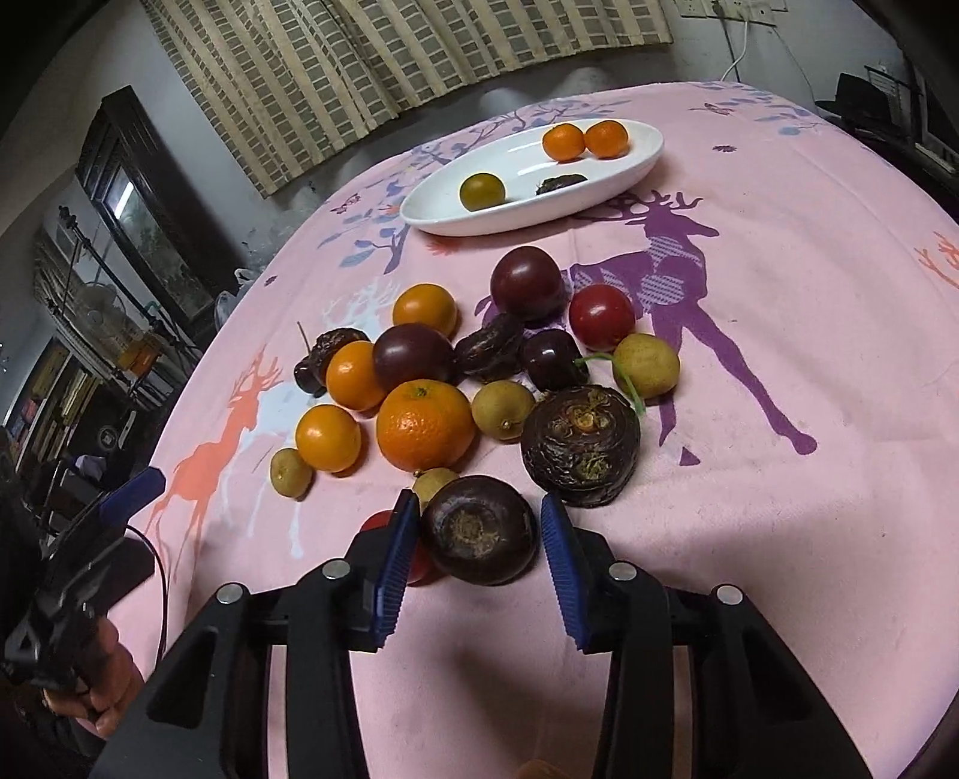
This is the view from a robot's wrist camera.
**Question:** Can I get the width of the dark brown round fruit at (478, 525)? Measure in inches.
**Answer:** 1.5in.

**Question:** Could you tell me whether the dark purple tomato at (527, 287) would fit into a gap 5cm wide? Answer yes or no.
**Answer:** Yes.

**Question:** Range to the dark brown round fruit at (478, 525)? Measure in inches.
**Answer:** 4.4in.

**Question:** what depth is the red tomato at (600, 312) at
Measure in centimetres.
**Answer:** 14.7cm.

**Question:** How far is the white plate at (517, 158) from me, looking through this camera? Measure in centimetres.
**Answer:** 34.6cm.

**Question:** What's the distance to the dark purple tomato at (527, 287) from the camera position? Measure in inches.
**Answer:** 6.8in.

